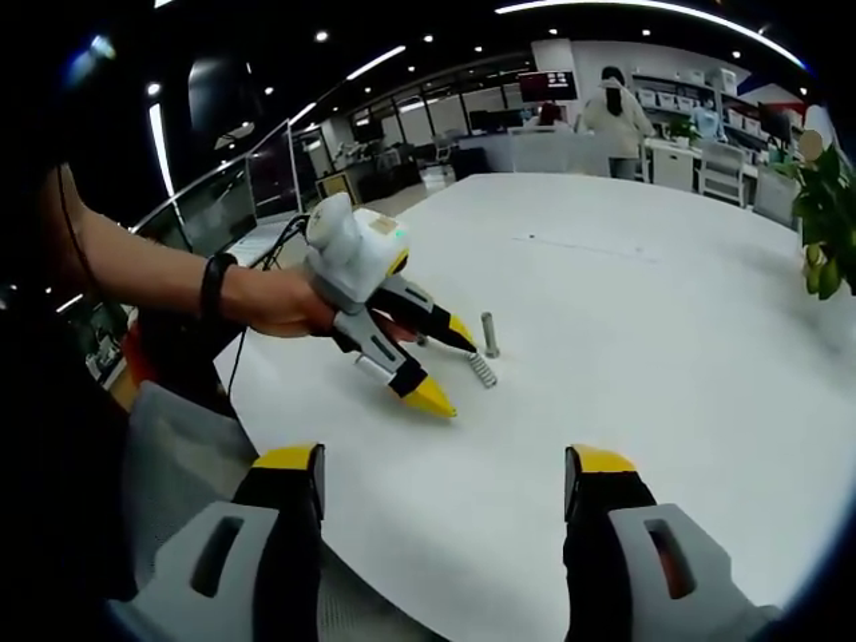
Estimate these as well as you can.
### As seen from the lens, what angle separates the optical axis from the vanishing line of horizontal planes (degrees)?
37 degrees.

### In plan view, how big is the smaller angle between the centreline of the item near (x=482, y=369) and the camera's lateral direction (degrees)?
68 degrees.

